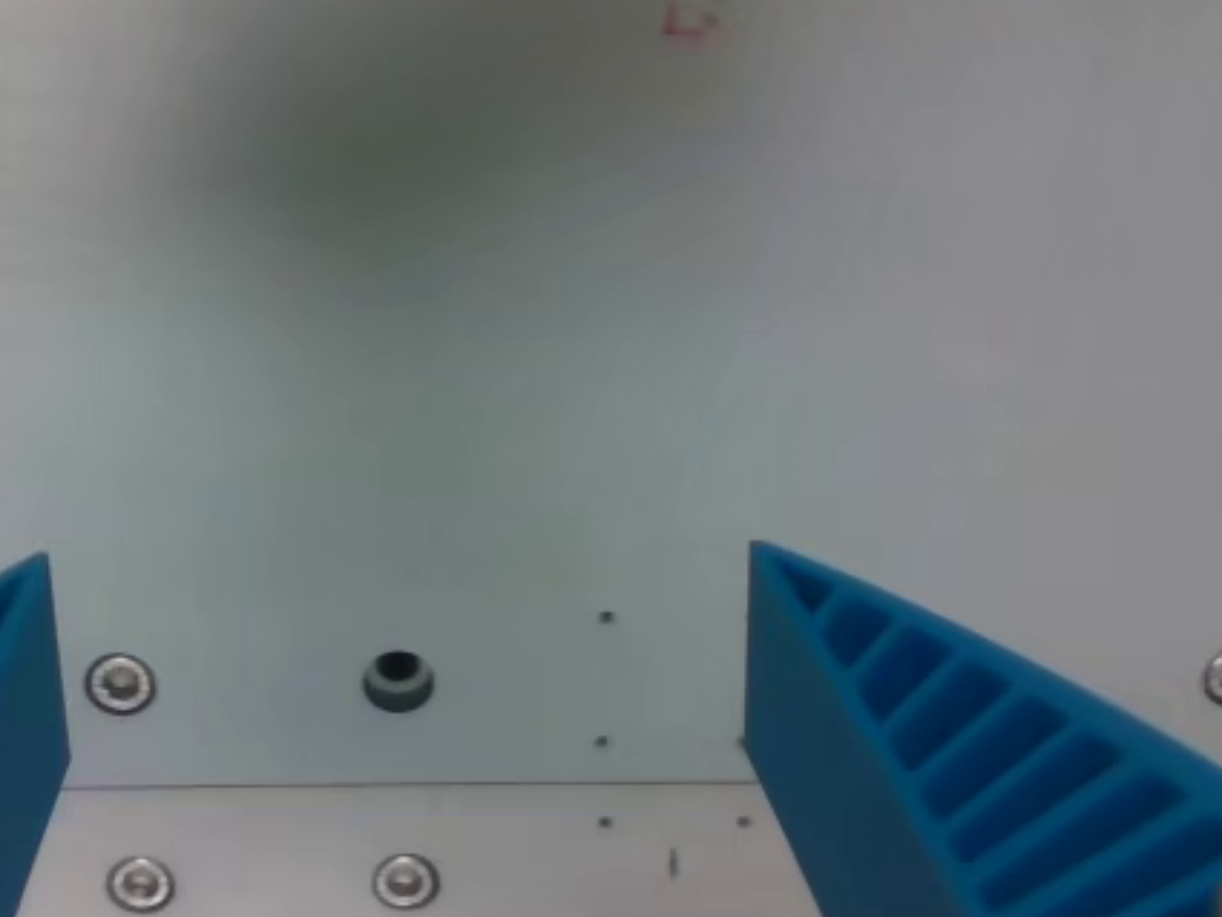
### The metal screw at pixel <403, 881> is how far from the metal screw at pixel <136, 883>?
I'd say 7.1 cm.

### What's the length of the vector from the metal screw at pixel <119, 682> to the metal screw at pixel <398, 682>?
Approximately 7.0 cm.

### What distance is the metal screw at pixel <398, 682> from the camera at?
That's 44.2 cm.

